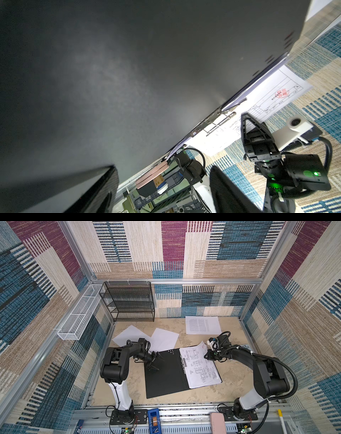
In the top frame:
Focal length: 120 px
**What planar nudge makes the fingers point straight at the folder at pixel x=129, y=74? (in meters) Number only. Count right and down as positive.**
[-0.011, -0.079]

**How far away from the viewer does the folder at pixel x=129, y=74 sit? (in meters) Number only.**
0.038

